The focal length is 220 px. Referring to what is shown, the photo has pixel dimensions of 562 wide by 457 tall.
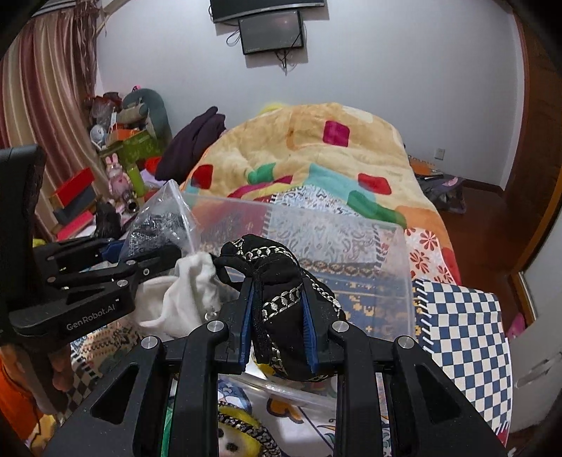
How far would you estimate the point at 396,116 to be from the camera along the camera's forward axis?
3.837ft

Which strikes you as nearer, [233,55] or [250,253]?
[250,253]

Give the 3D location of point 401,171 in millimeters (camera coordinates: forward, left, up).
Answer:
(551, -379, 184)

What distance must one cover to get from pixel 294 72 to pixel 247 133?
2.778ft

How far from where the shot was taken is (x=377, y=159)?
577mm

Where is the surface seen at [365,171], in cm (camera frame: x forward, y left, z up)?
(53.5, -24.4, 16.8)

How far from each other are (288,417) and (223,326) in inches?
4.54

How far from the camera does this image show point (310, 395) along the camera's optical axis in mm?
80

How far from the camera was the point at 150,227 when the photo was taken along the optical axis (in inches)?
5.86

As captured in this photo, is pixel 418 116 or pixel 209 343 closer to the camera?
pixel 209 343

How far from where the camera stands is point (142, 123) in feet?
4.38

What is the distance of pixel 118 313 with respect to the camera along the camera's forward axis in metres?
0.09

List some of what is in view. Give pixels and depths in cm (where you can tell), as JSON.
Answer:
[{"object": "patchwork cover", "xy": [467, 337]}, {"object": "heaped orange-yellow quilt", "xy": [315, 147], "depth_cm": 59.5}, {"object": "yellow hat", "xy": [238, 432]}, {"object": "white cloth", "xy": [183, 299], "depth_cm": 11.9}]

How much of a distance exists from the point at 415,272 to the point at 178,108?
6.018 ft

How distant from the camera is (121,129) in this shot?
115.7 cm

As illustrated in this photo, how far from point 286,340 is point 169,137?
191.4 cm

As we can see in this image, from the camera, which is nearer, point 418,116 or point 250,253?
point 250,253

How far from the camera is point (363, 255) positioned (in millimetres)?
252
